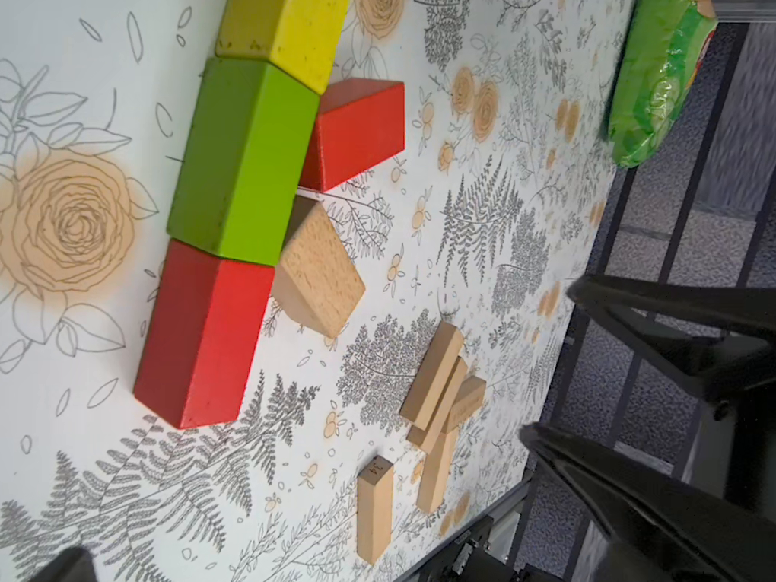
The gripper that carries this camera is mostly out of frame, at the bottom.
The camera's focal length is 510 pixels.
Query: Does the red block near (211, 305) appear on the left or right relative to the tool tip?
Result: Left.
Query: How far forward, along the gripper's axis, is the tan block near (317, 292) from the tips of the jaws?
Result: 12.7 centimeters.
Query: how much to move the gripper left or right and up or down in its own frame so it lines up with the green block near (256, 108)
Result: 2.6 centimeters to the left / 5.9 centimeters up.
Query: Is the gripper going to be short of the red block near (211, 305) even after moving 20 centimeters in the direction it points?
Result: No.
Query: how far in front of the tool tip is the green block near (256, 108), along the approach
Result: 10.8 centimeters.
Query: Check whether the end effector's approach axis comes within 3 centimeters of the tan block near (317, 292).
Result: Yes.
